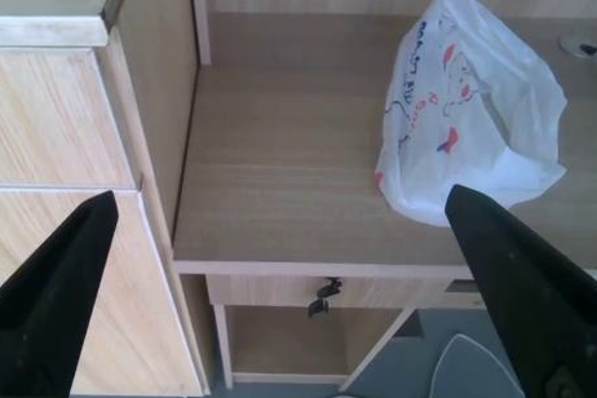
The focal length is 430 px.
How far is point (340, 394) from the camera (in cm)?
105.9
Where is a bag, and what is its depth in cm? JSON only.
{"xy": [473, 104], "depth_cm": 38.9}
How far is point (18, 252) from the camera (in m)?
0.451
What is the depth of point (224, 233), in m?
0.466
